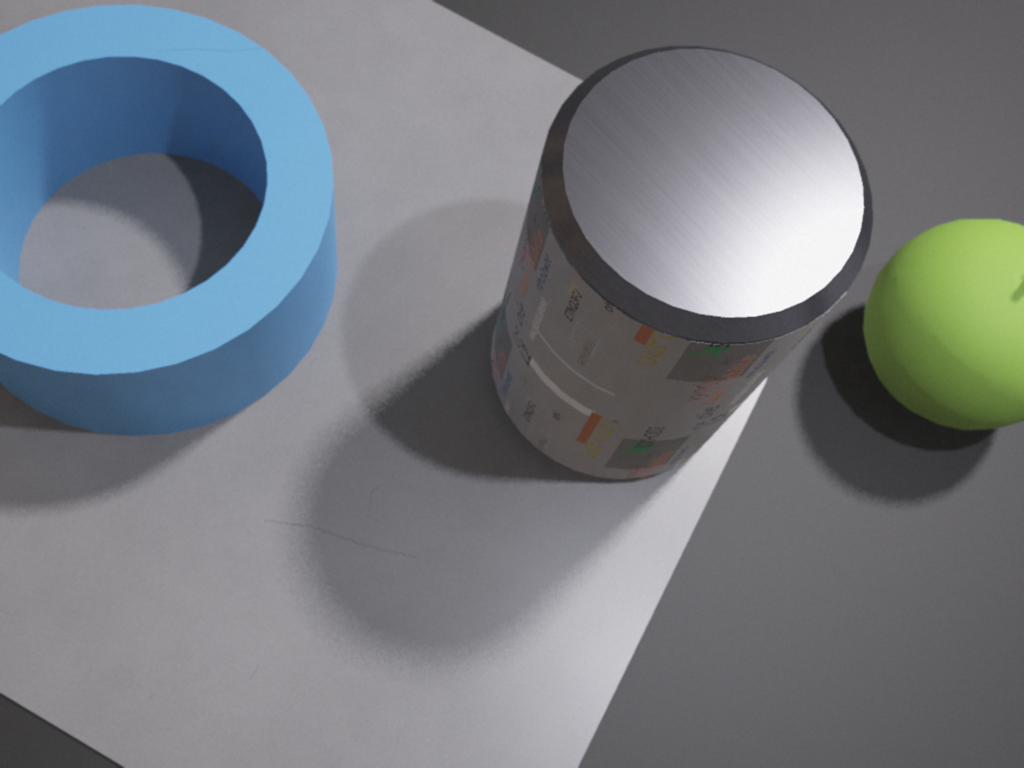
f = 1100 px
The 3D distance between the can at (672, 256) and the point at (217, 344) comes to 11.7 cm.
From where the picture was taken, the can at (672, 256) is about 22.7 cm away.
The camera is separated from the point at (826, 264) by 23.1 cm.
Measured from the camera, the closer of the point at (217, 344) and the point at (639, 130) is the point at (639, 130).
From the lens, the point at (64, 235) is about 33.1 cm away.
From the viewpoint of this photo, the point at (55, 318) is 27.1 cm away.
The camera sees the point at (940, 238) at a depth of 31.3 cm.
